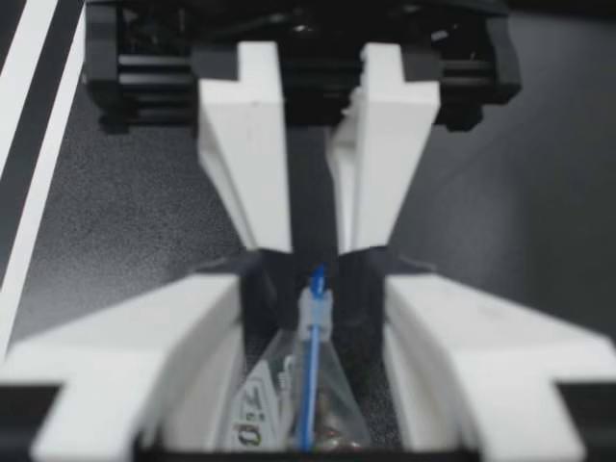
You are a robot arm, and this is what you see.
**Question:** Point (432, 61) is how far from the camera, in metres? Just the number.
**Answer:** 0.164

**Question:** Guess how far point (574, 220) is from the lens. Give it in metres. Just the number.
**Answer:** 0.382

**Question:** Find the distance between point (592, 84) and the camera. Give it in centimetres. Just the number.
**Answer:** 43.7

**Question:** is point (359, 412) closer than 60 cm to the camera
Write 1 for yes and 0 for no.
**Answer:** 1

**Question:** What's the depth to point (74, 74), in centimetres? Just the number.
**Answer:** 38.1

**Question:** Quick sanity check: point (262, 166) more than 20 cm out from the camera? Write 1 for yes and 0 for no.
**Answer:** 0

